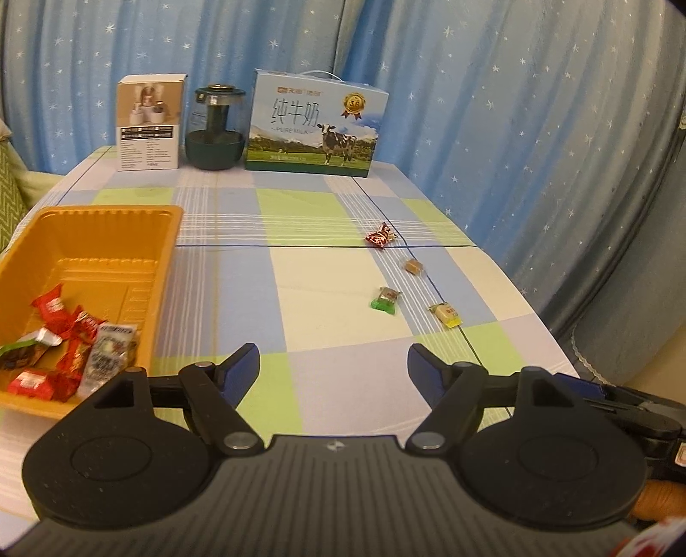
Does the point at column 554, row 175 fall at a range of less than 220cm from the camera?
[a] Yes
[b] No
Answer: [a]
Tell me the distance between the camera and the point at column 117, row 216.
[a] 31.6cm
[b] 52.5cm
Answer: [a]
Need the closer of the point at column 117, row 420 and the point at column 533, row 291 to the camera.
[a] the point at column 117, row 420
[b] the point at column 533, row 291
Answer: [a]
Which lies at the greater depth: the point at column 246, row 306 or the point at column 479, row 64?
[a] the point at column 479, row 64
[b] the point at column 246, row 306
Answer: [a]
What's the distance to the point at column 581, row 287 from the camera position?
[a] 108.2cm
[b] 33.6cm
[c] 18.7cm
[d] 60.3cm
Answer: [a]
Measure how far the point at column 581, row 287 and the point at column 533, row 291 are from each other.
[a] 27.5cm
[b] 16.5cm
[c] 45.8cm
[d] 9.9cm
Answer: [a]
